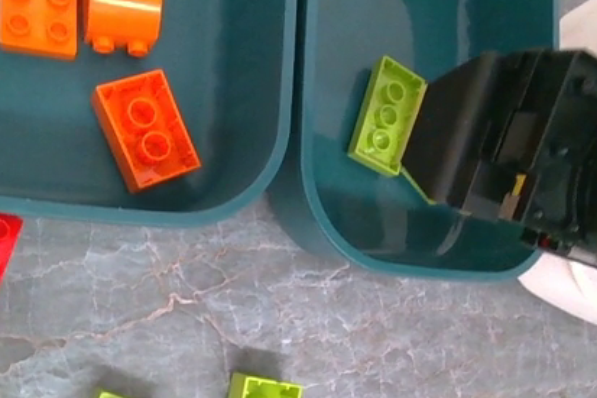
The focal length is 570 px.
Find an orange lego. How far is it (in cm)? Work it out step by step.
Location: (143, 128)
Edges: (124, 80), (165, 180)
Size in the image = √((165 − 124)² + (180 − 80)²) = 108 px
Real size ≈ 4.7 cm
Distance from the camera = focal length × real size / size in the image = 570 × 4.7 / 108 = 24.8 cm
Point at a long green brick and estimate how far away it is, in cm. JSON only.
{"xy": [395, 94], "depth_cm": 34.0}
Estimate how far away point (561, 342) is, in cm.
41.5
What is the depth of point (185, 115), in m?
0.287
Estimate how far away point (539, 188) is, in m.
0.196
